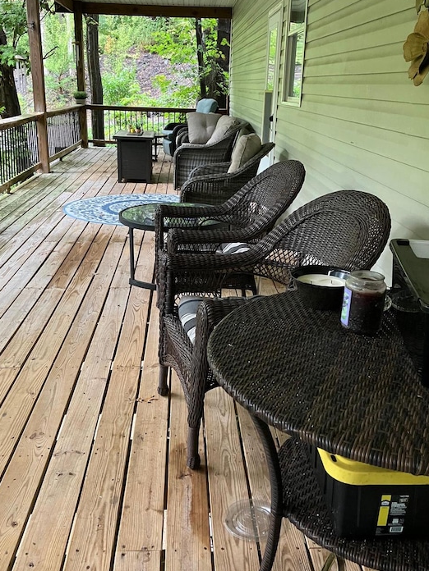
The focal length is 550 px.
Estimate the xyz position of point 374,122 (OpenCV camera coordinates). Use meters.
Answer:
(0.78, -0.80, 2.68)

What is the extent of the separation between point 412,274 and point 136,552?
3.63ft

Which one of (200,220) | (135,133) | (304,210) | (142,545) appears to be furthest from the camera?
(135,133)

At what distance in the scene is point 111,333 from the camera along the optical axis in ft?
9.87

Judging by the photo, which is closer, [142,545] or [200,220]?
[142,545]

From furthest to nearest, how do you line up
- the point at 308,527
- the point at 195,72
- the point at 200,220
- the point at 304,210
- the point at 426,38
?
the point at 195,72
the point at 200,220
the point at 304,210
the point at 426,38
the point at 308,527

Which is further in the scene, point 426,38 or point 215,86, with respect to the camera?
point 215,86

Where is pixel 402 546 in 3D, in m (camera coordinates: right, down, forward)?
(0.36, 0.50, 1.05)

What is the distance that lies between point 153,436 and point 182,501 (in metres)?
0.39

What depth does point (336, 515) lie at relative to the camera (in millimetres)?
1092

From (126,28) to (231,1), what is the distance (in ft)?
35.9

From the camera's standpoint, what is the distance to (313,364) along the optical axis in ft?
3.73

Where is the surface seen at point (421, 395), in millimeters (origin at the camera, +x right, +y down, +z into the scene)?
(393, 209, 1047)

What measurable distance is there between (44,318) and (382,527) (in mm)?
2490

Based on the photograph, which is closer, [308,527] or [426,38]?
[308,527]

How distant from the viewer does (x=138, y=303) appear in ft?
11.3

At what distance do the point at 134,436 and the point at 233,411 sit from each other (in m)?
0.45

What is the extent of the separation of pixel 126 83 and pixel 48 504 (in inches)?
817

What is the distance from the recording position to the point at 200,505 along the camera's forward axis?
5.83ft

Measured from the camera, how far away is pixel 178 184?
22.8ft

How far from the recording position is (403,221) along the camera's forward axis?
2365 millimetres

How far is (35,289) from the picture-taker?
363cm

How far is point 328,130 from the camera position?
356 centimetres
